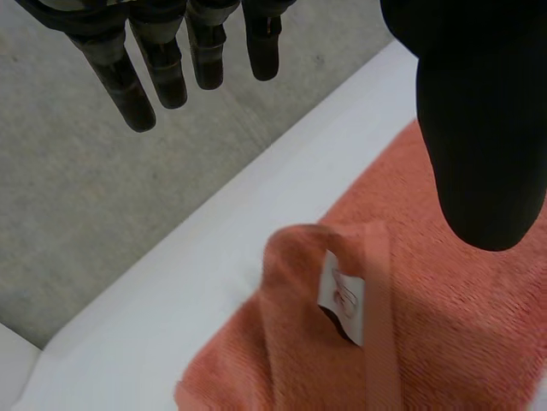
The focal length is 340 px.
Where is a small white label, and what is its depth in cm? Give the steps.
Pixel: (340, 290)
Endpoints: (318, 297), (363, 298)
Apparent size = sqrt((363 - 318)^2 + (298 - 297)^2) = 45 px
Physical size ≈ 3.2 cm
Distance from the camera = focal length * physical size / apparent size = 340 * 3.2 / 45 = 24.2 cm
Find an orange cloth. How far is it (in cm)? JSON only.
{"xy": [257, 366], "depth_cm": 22.2}
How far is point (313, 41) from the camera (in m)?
0.707
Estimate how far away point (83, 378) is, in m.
0.383
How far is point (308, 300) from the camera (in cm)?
24.2
